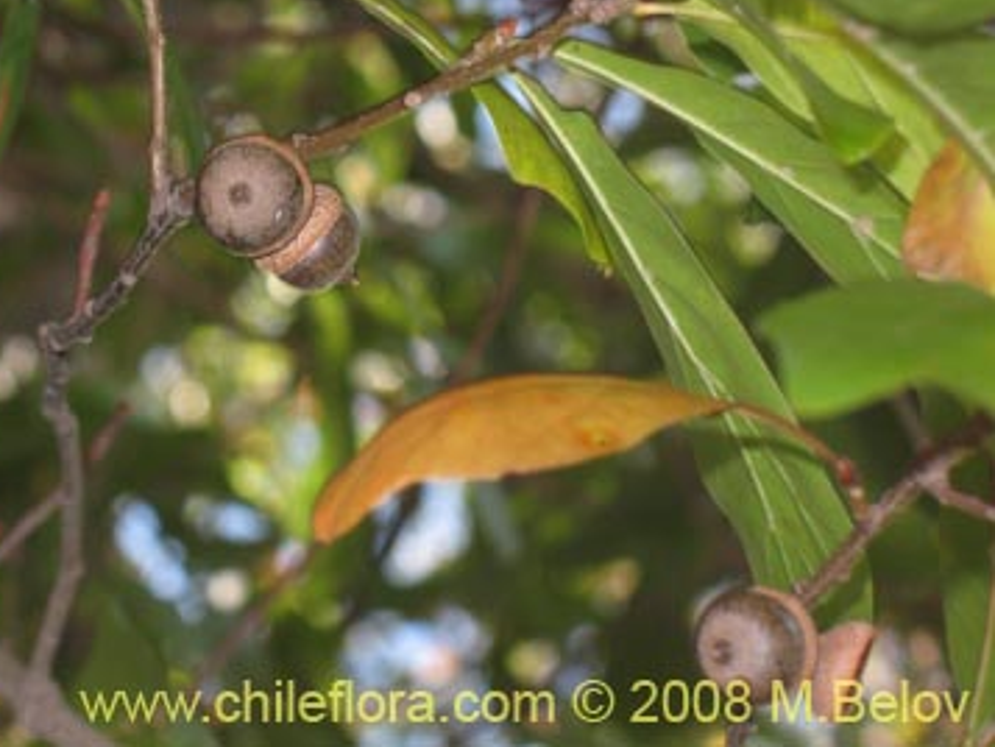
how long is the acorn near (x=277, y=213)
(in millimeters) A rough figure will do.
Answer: 20 mm
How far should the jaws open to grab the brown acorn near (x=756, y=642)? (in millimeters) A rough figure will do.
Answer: 13 mm
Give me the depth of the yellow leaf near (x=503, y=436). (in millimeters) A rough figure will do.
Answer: 300 mm
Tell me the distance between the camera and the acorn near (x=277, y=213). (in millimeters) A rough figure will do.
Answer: 311 mm
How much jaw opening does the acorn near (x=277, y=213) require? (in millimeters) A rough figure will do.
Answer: 11 mm
